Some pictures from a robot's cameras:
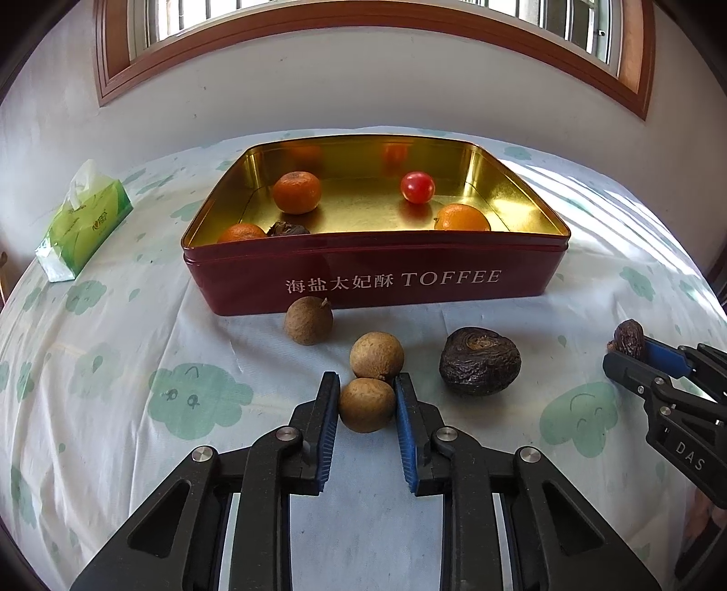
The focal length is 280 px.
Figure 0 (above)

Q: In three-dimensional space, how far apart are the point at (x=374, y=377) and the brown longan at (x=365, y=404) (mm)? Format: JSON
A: {"result_mm": 17}
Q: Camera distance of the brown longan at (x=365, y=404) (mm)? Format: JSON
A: {"result_mm": 103}
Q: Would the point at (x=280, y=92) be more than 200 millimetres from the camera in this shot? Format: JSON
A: {"result": true}
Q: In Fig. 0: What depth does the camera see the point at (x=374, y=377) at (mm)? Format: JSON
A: {"result_mm": 119}
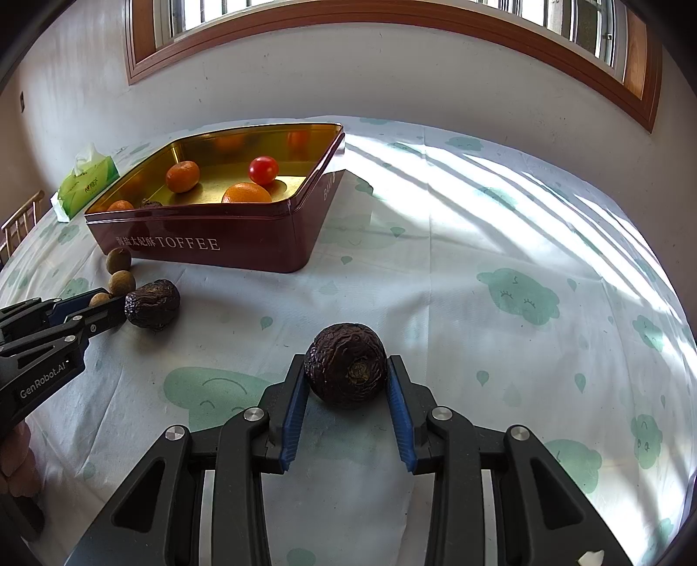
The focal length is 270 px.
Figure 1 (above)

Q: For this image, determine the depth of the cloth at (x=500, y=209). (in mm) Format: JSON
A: {"result_mm": 232}
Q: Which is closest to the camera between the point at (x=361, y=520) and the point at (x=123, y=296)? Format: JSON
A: {"result": "point at (x=361, y=520)"}
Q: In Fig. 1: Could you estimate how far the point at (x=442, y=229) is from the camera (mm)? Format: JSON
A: {"result_mm": 202}
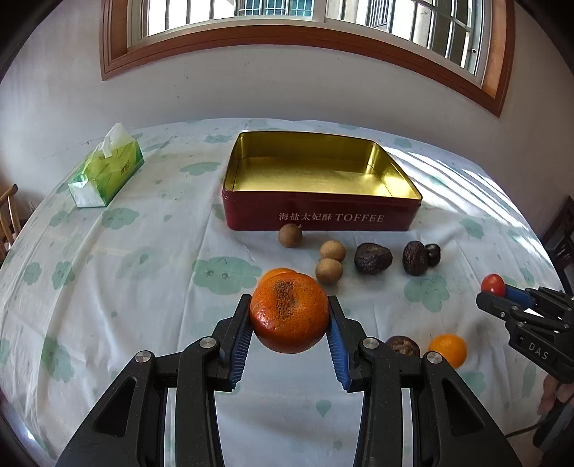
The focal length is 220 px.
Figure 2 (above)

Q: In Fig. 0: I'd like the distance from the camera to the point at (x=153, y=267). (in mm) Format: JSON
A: {"result_mm": 187}
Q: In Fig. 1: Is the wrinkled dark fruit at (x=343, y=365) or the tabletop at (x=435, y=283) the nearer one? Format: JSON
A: {"result": "wrinkled dark fruit"}
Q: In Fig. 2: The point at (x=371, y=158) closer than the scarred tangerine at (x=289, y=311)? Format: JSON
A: {"result": false}
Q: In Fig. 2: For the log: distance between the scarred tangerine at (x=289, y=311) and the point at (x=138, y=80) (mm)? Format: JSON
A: {"result_mm": 866}
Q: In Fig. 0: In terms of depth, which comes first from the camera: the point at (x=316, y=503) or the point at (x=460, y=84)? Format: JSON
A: {"result": "point at (x=316, y=503)"}
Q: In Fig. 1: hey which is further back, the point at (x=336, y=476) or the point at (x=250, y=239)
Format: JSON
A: {"result": "point at (x=250, y=239)"}
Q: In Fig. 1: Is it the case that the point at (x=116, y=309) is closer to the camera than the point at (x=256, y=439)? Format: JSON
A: {"result": false}
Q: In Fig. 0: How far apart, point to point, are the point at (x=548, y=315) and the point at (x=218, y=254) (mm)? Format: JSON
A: {"result_mm": 202}
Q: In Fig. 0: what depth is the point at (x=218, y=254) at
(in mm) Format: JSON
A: {"result_mm": 124}
